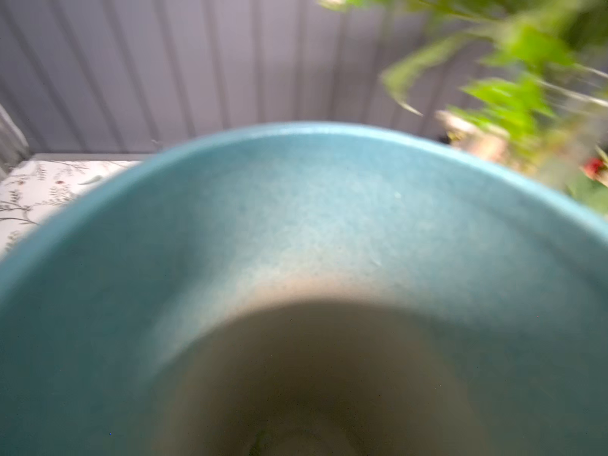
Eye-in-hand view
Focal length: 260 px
**Question:** Which one is closer to the lens, the spot at pixel (54, 16) or the spot at pixel (11, 167), in this image? Reply in plain English.
**Answer:** Measured from the camera, the closer of the spot at pixel (54, 16) and the spot at pixel (11, 167) is the spot at pixel (54, 16).

**Question:** The spot at pixel (14, 126) — depth? Reply in plain English.
**Answer:** The distance between the lens and the spot at pixel (14, 126) is 15 in.

**Question:** Which is at less depth: the spot at pixel (77, 26) or the spot at pixel (29, 115)? Reply in plain English.
**Answer:** Looking at the spot at pixel (77, 26) and the spot at pixel (29, 115), the camera sits closer to the spot at pixel (77, 26).

